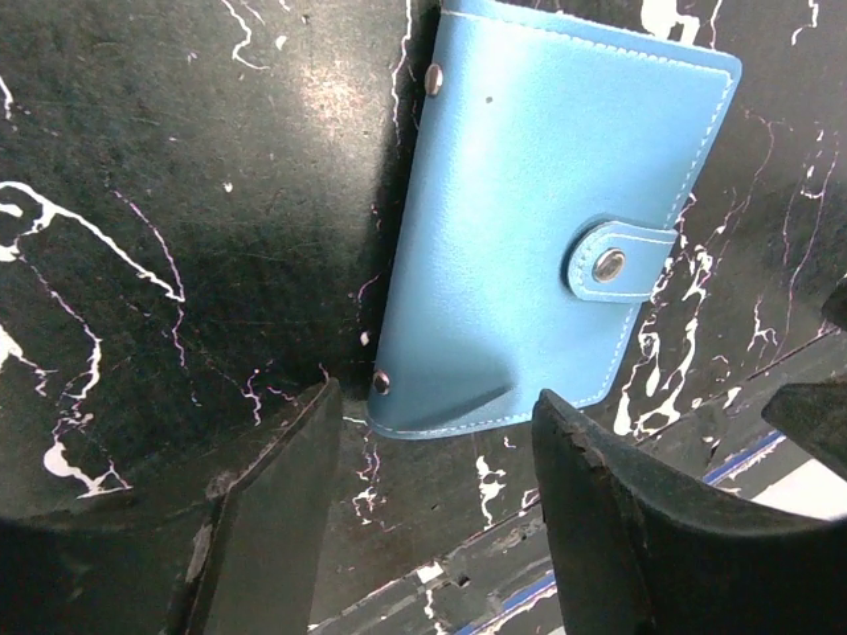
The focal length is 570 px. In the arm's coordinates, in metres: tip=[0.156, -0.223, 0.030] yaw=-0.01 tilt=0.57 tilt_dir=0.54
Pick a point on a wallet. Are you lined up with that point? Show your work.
Wallet: pixel (573, 111)
Where the gripper would land: (431, 391)
Gap right in the picture ≈ 0.032 m
Gap up in the picture ≈ 0.067 m
Picture right, in the arm's axes = (cos(yaw), sin(yaw)) = (cos(-0.01), sin(-0.01)) = (1.000, -0.010)
Picture up, in the arm's axes = (-sin(yaw), cos(yaw)) = (0.010, 1.000)
Move = gap right × picture right + gap up × picture up = 0.032 × (1.000, -0.010) + 0.067 × (0.010, 1.000) = (0.033, 0.067) m
Goal = tip + move = (0.156, -0.223) + (0.033, 0.067) = (0.189, -0.156) m
Distance to move = √(0.033² + 0.067²) = 0.075 m
Lined up (within 0.02 m)? 0.075 ≥ 0.02, so no
